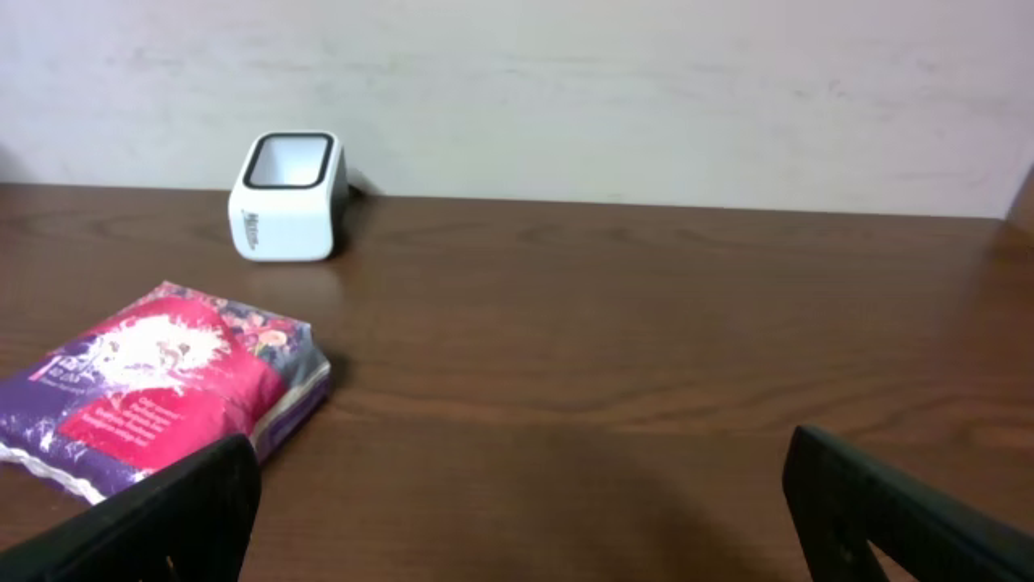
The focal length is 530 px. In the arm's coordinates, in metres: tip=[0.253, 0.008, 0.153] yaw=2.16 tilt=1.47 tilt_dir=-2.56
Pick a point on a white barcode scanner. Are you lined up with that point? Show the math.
White barcode scanner: at (288, 194)
Going straight down, the gripper lands: below the image
Gap right in the image: about -0.194 m
Gap up in the image: about 0.364 m
Image right, in the arm's axes = (cos(yaw), sin(yaw)) = (cos(2.16), sin(2.16)) = (-0.556, 0.831)
Image up, in the arm's axes = (-sin(yaw), cos(yaw)) = (-0.831, -0.556)
Move = gap right * image right + gap up * image up = -0.194 * (-0.556, 0.831) + 0.364 * (-0.831, -0.556) = (-0.195, -0.364) m
Target = tip + move = (0.253, 0.008) + (-0.195, -0.364) = (0.058, -0.356) m
Length of the move = sqrt((-0.195)^2 + (-0.364)^2) = 0.413 m
Lined up (within 0.02 m)? 0.413 >= 0.02, so no
